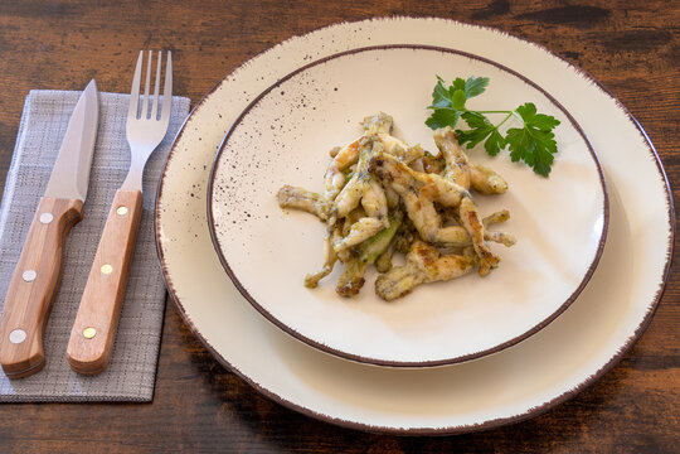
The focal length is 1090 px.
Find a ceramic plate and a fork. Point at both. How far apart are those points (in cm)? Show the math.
Ceramic plate: at (436, 386), depth ≈ 54.8 cm
Fork: at (120, 227), depth ≈ 59.7 cm
Gap across the image ≈ 18.6 cm
Depth gap = 59.7 − 54.8 = 4.9 cm
Straight-line distance = √(gap across the image² + depth gap²) = √(18.6² + 4.9²) = 19.2 cm
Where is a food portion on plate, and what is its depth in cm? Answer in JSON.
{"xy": [402, 211], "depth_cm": 58.4}
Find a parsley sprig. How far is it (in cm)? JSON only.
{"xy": [487, 131], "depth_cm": 61.4}
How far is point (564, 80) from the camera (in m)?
0.649
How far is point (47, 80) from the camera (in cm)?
68.9
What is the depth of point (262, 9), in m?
0.733
